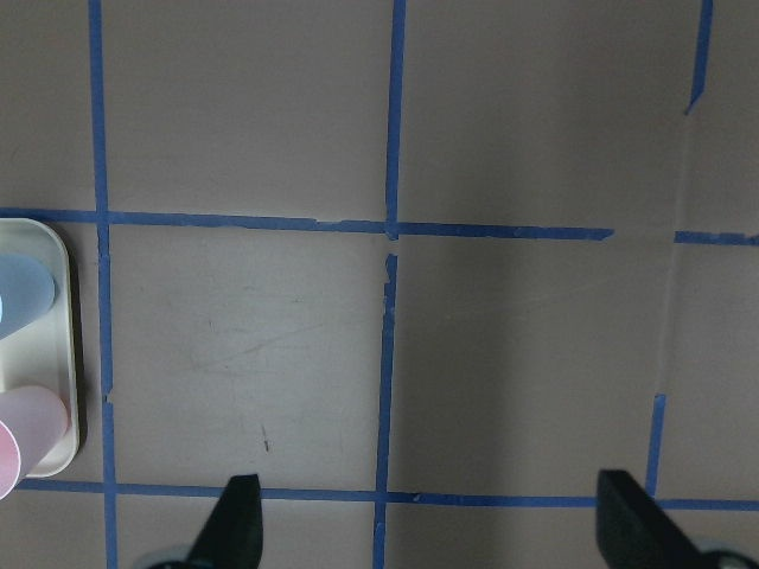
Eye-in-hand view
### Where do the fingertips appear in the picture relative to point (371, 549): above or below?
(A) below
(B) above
B

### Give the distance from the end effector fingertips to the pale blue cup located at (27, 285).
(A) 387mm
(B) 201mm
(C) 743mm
A

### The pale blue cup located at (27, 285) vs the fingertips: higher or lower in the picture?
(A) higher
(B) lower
A

